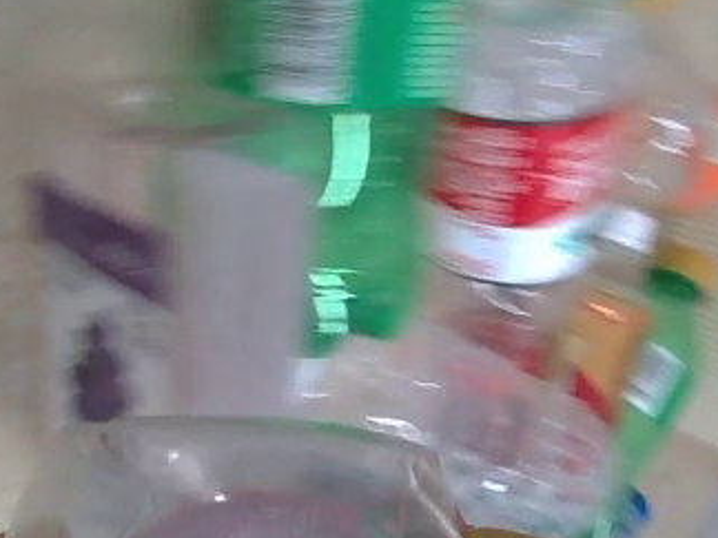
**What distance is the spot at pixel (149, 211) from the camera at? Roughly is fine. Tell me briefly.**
The camera sees the spot at pixel (149, 211) at a depth of 7 inches.

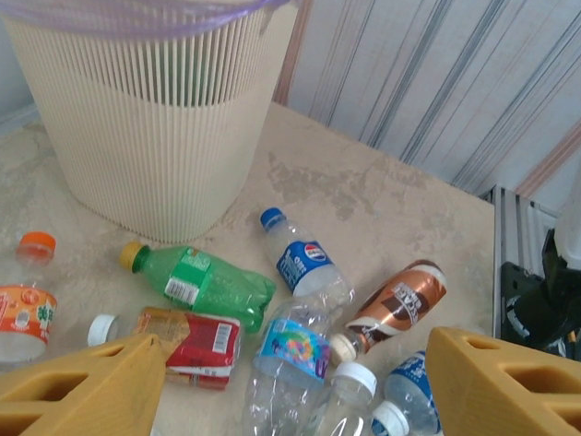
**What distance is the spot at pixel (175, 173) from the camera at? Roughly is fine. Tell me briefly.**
The camera sees the spot at pixel (175, 173) at a depth of 14 inches.

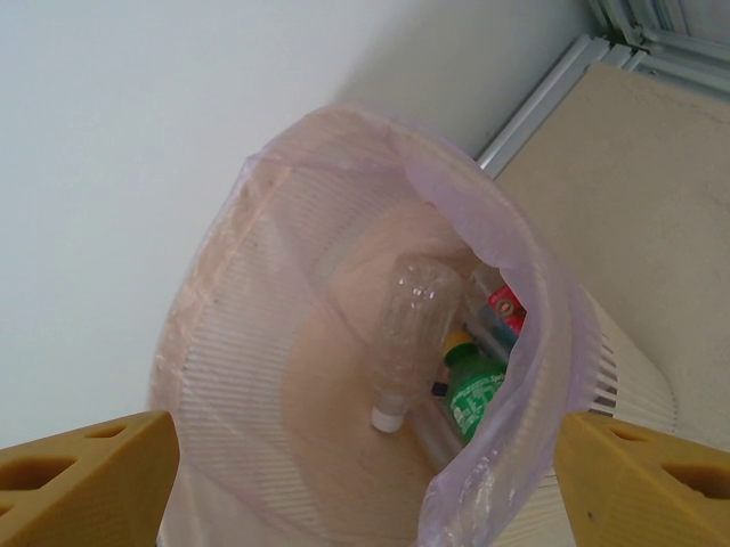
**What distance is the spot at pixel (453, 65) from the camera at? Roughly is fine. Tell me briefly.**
The camera sees the spot at pixel (453, 65) at a depth of 21 inches.

